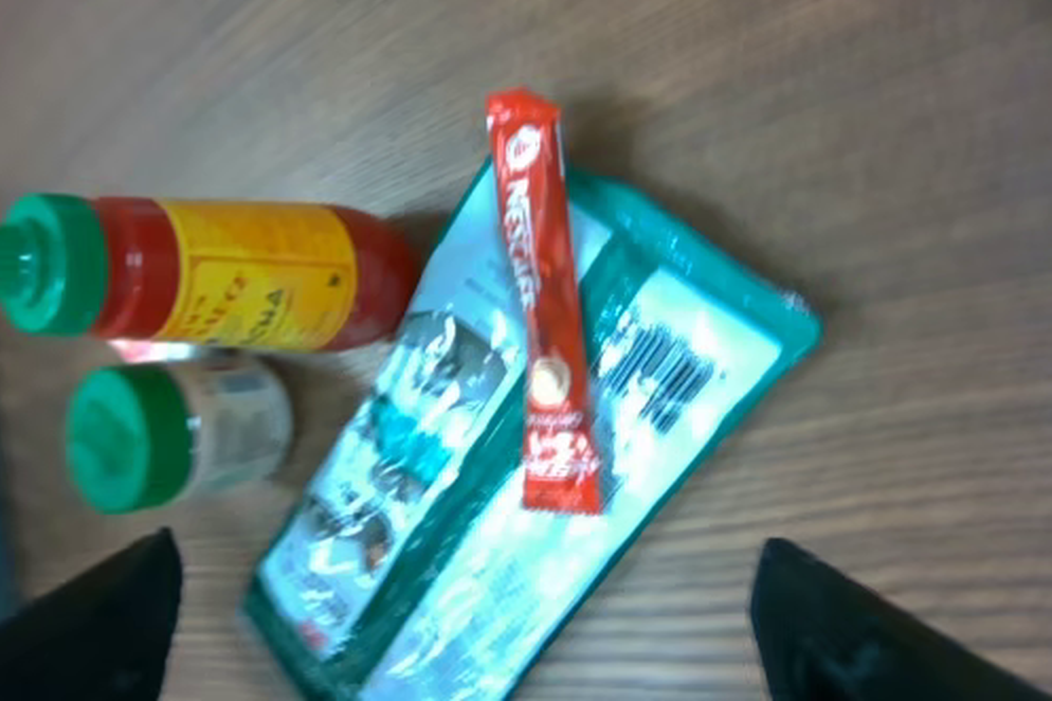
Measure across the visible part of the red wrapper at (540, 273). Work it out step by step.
Real size ≈ 15.0 cm
Edges: (523, 89), (564, 511)
Apparent size = √((564 − 523)² + (511 − 89)²) = 424 px
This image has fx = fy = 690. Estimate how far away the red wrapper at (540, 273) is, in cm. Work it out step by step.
Depth = focal length × real size ÷ apparent size = 690 × 15.0 ÷ 424 = 24.4 cm
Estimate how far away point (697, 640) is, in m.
0.24
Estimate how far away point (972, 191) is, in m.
0.20
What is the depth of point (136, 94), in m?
0.43
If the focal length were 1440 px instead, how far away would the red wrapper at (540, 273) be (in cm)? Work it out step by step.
Depth = focal length × real size ÷ apparent size = 1440 × 15.0 ÷ 424 = 50.9 cm
